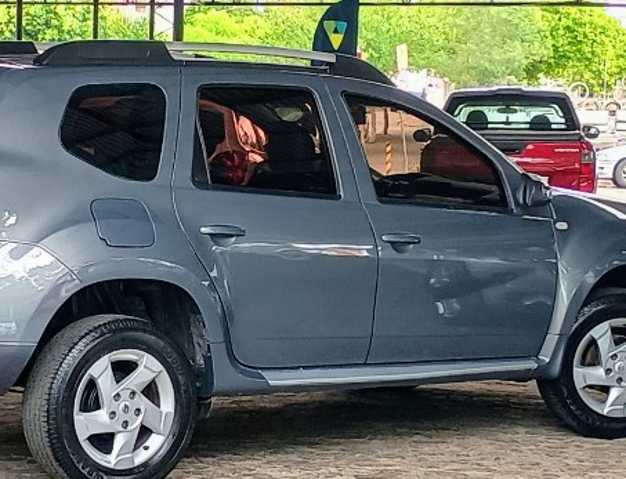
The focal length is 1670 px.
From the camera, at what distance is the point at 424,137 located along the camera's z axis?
25.8 ft

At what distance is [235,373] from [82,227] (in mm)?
956

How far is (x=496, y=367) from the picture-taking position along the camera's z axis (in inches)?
307

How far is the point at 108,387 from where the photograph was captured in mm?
6574

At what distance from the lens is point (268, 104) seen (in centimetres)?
737

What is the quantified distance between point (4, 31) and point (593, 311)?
58885mm

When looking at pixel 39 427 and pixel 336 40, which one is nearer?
pixel 39 427

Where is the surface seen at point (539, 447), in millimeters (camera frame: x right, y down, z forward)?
(1076, 992, 7977)

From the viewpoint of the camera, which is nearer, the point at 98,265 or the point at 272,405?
the point at 98,265

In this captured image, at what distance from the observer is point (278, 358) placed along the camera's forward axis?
23.4 feet

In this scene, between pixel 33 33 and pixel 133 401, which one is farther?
pixel 33 33

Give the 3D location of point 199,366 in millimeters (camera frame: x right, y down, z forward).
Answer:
(-477, 535, 7008)

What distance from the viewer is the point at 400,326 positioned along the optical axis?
24.6 ft

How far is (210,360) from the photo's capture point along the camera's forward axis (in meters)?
6.96

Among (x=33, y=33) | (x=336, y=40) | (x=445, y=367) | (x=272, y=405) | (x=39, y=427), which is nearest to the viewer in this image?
(x=39, y=427)

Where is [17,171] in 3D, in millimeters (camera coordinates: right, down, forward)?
(-1156, -265, 6492)

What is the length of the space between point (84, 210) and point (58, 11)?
6435cm

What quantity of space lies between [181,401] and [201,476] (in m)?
0.56

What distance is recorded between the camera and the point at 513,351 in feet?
25.8

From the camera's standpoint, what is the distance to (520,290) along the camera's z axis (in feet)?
25.8

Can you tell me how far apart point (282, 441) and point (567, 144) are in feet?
36.7

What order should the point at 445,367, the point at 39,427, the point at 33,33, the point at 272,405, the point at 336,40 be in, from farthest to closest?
1. the point at 33,33
2. the point at 336,40
3. the point at 272,405
4. the point at 445,367
5. the point at 39,427

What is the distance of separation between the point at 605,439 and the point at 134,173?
9.32ft
